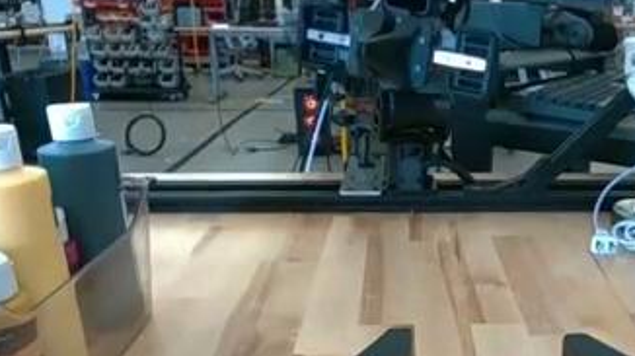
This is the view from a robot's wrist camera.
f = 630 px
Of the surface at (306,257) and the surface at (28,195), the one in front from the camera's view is the surface at (28,195).
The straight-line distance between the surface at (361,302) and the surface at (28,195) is 0.239 m.
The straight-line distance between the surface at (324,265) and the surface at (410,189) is 0.210 m.
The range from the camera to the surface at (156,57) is 4.322 m.
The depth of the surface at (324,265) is 0.558 m.
